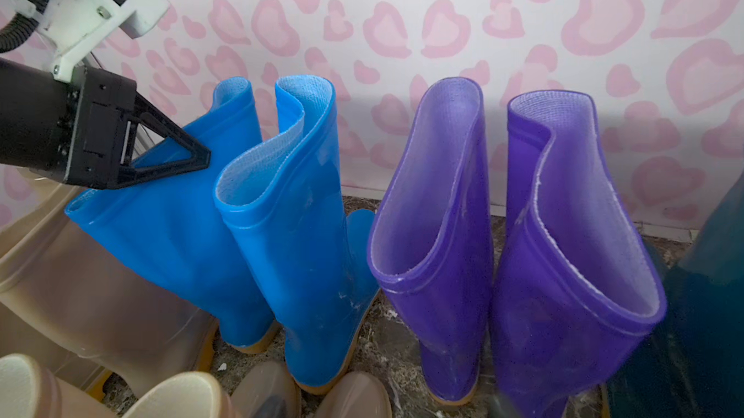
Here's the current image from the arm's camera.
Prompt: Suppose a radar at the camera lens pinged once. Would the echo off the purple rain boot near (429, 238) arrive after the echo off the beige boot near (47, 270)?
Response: no

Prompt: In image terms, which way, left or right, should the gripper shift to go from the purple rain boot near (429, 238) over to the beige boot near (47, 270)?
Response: left

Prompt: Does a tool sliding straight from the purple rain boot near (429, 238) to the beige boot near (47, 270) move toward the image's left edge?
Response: yes

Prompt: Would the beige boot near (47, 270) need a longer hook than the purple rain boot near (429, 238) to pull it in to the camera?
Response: yes

